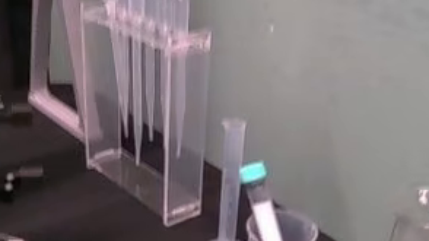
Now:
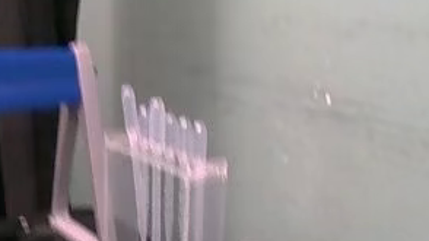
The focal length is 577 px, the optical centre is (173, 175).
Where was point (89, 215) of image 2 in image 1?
[69, 91]
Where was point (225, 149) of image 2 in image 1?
[208, 19]
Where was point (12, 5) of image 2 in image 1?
out of view
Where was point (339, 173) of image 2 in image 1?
[327, 44]
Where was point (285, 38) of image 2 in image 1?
out of view
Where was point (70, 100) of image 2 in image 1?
out of view
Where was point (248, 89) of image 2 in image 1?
out of view
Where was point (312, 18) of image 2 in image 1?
out of view
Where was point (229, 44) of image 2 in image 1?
out of view
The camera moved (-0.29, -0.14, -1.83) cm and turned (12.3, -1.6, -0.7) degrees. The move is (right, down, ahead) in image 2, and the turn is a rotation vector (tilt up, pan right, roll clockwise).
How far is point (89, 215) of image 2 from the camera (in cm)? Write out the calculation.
Same point in image 1: (69, 91)
Lens distortion: small
Without the rotation = (69, 91) rotated by (-12.3, 1.6, 0.7) degrees = (87, 214)
Shift in x = 87 - 89 = -2 px, too small to triangulate
Estimated depth ~ 94.0 cm
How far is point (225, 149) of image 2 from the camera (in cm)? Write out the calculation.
Same point in image 1: (208, 19)
Lens distortion: small
Without the rotation = (208, 19) rotated by (-12.3, 1.6, 0.7) degrees = (224, 147)
Shift in y = 147 - 149 = -2 px, too small to triangulate
Estimated depth ~ 113.8 cm
